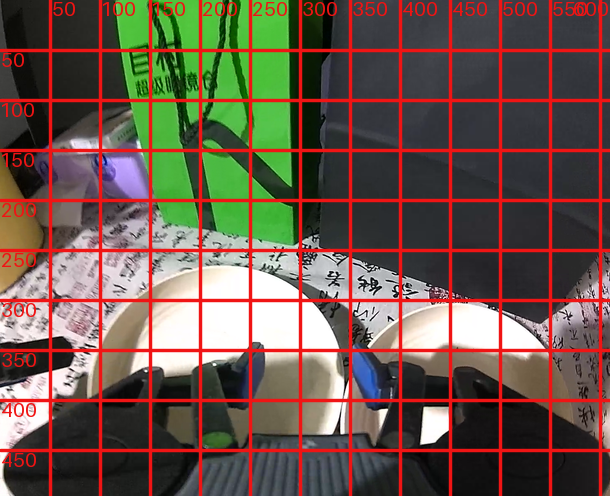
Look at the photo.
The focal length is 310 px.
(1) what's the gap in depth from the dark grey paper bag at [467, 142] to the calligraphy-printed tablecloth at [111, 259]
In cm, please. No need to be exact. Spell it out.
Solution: twelve centimetres
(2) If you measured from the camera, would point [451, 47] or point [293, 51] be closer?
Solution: point [451, 47]
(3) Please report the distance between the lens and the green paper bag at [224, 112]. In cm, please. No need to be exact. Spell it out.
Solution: twenty-four centimetres
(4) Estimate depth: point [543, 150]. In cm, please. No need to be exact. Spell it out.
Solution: sixteen centimetres
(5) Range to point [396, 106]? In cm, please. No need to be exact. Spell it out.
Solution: twenty centimetres
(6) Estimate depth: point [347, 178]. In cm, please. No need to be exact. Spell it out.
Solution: twenty-six centimetres
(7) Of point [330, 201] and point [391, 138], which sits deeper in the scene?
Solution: point [330, 201]
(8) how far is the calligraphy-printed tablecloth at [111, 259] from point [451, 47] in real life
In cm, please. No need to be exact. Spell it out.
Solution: thirty-eight centimetres
